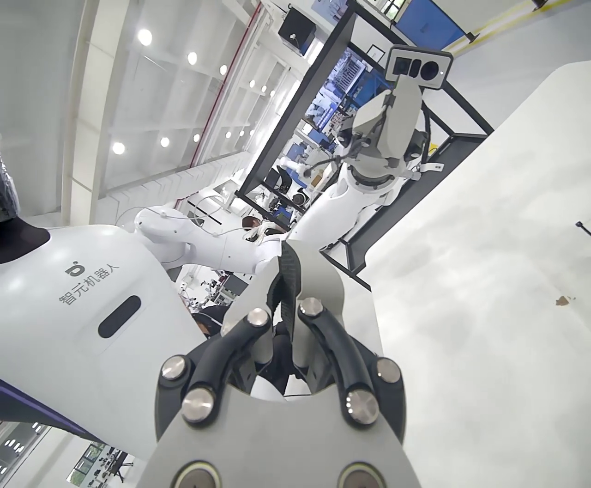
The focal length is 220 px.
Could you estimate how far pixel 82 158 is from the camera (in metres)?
2.607

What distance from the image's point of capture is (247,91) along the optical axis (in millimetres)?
4655

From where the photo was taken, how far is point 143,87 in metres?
2.831

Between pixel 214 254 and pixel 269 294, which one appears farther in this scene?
pixel 214 254

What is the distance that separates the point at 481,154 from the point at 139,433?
0.762 m

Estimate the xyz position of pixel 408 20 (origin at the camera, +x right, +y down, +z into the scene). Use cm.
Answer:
(177.9, -328.5, 301.6)

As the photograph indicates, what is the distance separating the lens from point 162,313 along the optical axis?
1.135 ft

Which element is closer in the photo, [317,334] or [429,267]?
[317,334]

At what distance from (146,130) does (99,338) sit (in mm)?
4065

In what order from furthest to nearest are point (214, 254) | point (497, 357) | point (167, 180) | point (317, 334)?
point (167, 180), point (214, 254), point (497, 357), point (317, 334)

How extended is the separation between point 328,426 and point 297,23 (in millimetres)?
2868

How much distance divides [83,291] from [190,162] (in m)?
5.198

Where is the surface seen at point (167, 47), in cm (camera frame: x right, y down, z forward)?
(-159.7, -254.0, 274.9)

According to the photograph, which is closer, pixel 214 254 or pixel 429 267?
pixel 429 267

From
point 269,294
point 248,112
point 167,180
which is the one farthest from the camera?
point 248,112

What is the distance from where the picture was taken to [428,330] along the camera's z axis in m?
0.336

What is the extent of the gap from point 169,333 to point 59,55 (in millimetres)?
3280

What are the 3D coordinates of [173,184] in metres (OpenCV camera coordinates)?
(-2.212, -1.071, 4.218)

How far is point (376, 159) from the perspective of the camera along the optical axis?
0.813 feet

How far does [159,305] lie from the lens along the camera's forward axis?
346mm

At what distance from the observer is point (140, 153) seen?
3551 mm

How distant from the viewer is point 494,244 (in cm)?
31.6

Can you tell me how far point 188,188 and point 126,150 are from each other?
1.372 metres
